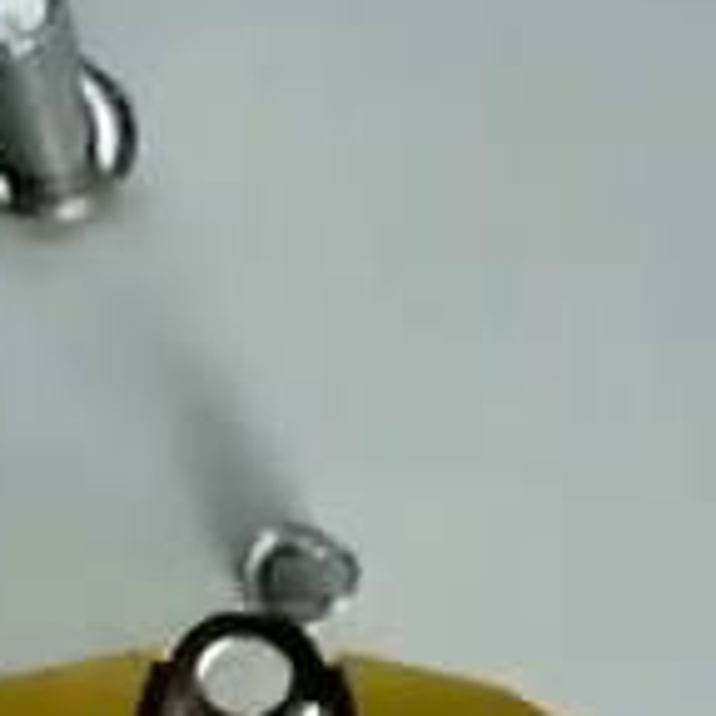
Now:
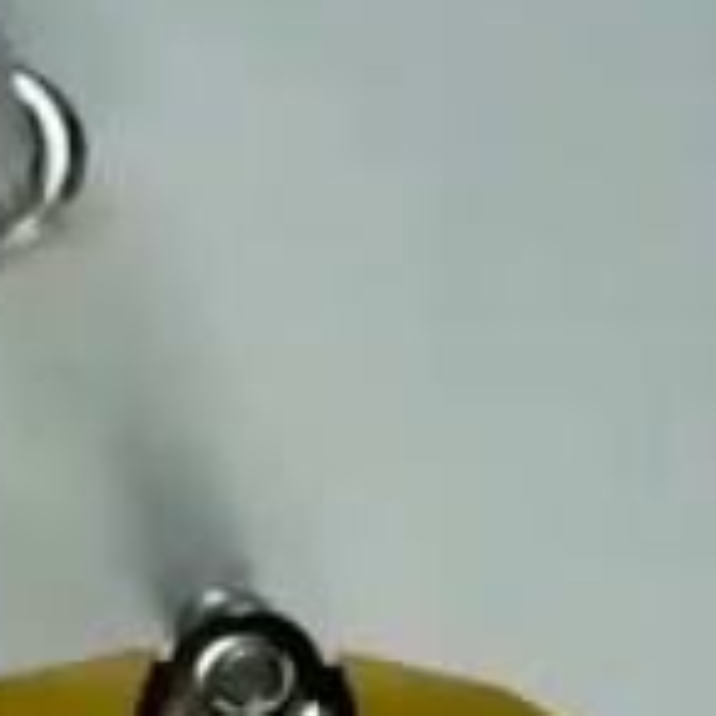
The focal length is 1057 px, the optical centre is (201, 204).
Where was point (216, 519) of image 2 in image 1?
[274, 496]
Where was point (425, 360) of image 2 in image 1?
[462, 326]
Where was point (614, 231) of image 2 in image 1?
[632, 200]
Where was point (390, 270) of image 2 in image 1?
[425, 243]
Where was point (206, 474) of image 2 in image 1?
[261, 441]
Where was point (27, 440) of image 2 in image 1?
[87, 415]
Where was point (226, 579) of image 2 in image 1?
[285, 540]
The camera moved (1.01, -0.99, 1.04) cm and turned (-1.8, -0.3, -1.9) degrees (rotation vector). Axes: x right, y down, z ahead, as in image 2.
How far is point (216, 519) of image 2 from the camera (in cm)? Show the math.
Same point in image 1: (274, 496)
Lens distortion: too large to triangulate
Estimated depth ≈ 18.5 cm
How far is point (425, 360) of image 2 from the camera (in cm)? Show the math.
Same point in image 1: (462, 326)
Lens distortion: small
With the camera's turn undone = (462, 326) rotated by (1.8, 0.3, 1.9) degrees = (463, 301)
Disparity in y = 301 − 360 = -59 px
Pixels from centre = 301 − 204 = 97 px
Depth = (focal length × move down − pixels from centre × move ahead) / disparity = (1057 × (-0.99) − 97 × 1.04) / (-59) = (-1046.43 − 100.88) / (-59) = -1147.31 / (-59) = 19.4 cm
